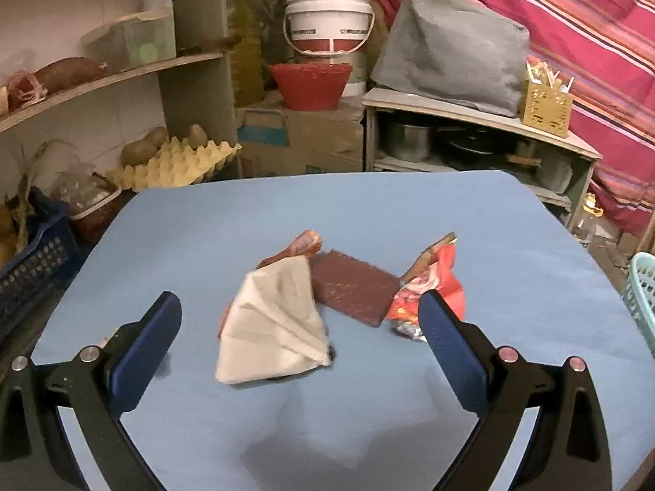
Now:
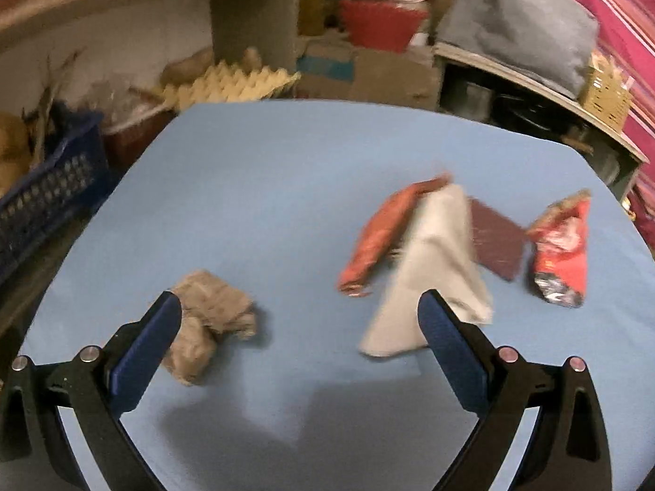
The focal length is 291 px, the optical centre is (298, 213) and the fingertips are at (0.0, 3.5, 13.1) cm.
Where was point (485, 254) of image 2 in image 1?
[347, 306]
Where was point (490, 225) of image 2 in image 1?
[355, 279]
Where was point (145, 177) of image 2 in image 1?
[108, 253]
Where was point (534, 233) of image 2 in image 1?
[407, 280]
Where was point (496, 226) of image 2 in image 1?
[362, 279]
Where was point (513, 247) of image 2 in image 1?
[380, 295]
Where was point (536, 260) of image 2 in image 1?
[391, 308]
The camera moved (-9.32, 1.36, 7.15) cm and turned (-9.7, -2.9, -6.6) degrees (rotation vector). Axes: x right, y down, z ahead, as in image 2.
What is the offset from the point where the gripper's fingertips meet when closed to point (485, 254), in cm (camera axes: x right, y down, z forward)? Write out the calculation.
Same point in image 1: (347, 306)
Lens distortion: too large to triangulate
Depth by eye ~ 18.4 cm
Right of the camera ~ 14.1 cm
Down from the camera ~ 3.1 cm
Offset = (right, down, depth) - fingertips = (14.1, 3.1, 18.4) - (0.0, 3.5, 13.1) = (14.1, -0.4, 5.3) cm
Between the fingers? no
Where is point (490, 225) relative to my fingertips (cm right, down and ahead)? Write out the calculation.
Same point in image 1: (355, 279)
Lens distortion: too large to triangulate
Depth by eye ~ 20.3 cm
Right of the camera ~ 16.0 cm
Down from the camera ~ 1.0 cm
Offset = (right, down, depth) - fingertips = (16.0, 1.0, 20.3) - (0.0, 3.5, 13.1) = (16.0, -2.5, 7.2) cm
Between the fingers? no
